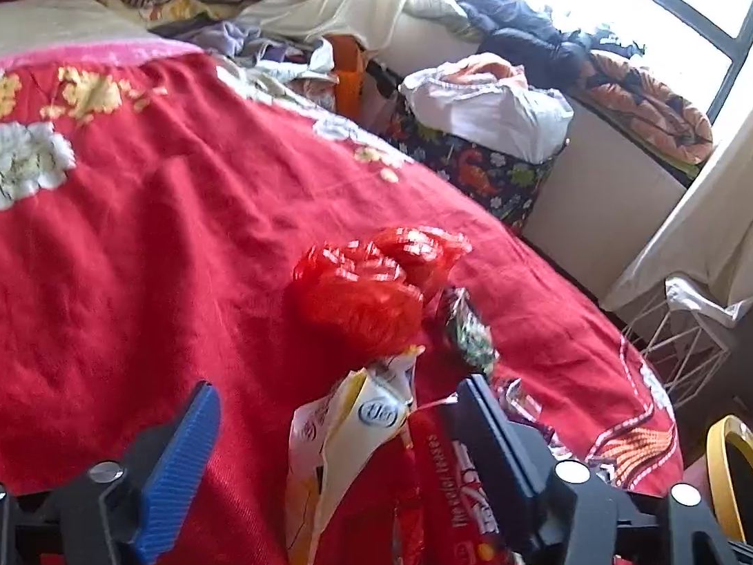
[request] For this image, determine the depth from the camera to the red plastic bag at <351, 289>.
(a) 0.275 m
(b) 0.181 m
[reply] (b) 0.181 m
